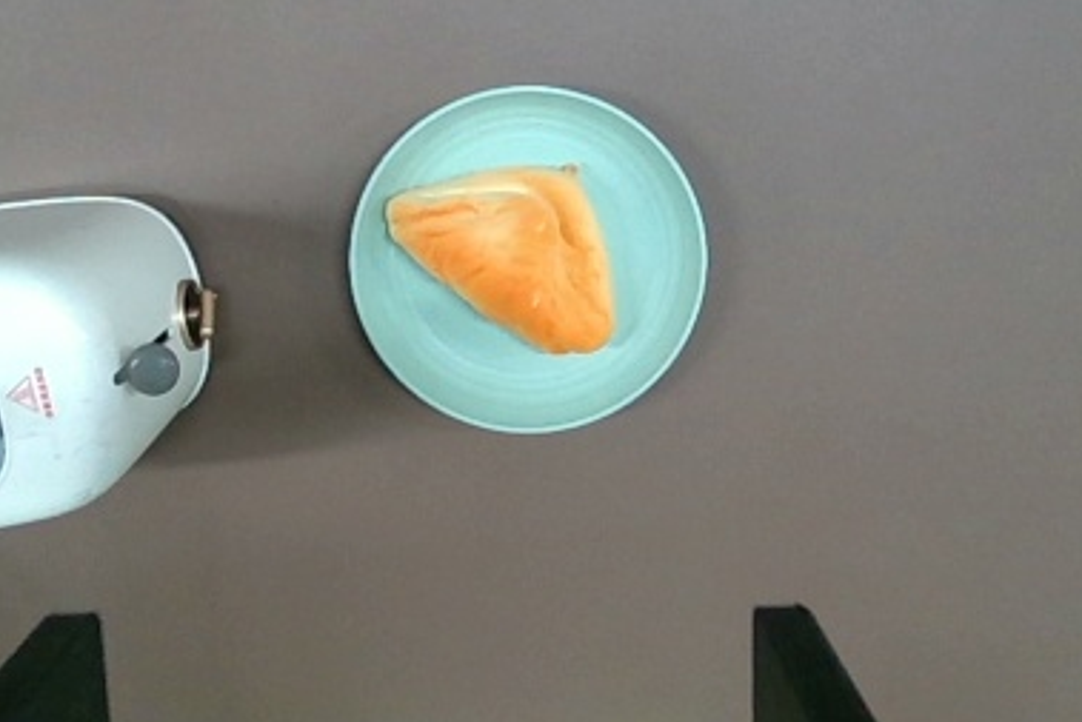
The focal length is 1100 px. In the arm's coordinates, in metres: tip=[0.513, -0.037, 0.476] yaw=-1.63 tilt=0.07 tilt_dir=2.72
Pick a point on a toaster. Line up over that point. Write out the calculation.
Toaster: pixel (81, 309)
Going straight down, the gripper lands at: (516, 156)
Gap right in the picture: about -0.193 m
Gap up in the picture: about -0.046 m
Picture right, in the arm's axes = (cos(yaw), sin(yaw)) = (cos(-1.63), sin(-1.63)) = (-0.059, -0.998)
Picture up, in the arm's axes = (-sin(yaw), cos(yaw)) = (0.998, -0.059)
Move = gap right * picture right + gap up * picture up = -0.193 * (-0.059, -0.998) + (-0.046) * (0.998, -0.059) = (-0.035, 0.195) m
Goal = tip + move = (0.513, -0.037) + (-0.035, 0.195) = (0.478, 0.158) m
Length of the move = sqrt((-0.035)^2 + 0.195^2) = 0.198 m
Lined up before moving (within 0.02 m)? 0.198 >= 0.02, so no
